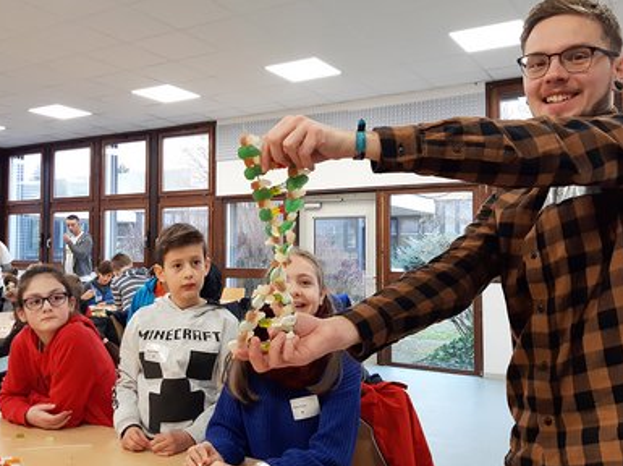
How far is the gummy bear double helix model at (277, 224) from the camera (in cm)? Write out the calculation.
Endpoints: (249, 135), (253, 334)
Physical size: about 28.8 cm
Apparent size = sqrt((253 - 249)^2 + (334 - 135)^2) = 199 px
Focal length: about 590 px
Distance = focal length * physical size / apparent size = 590 * 28.8 / 199 = 85.4 cm
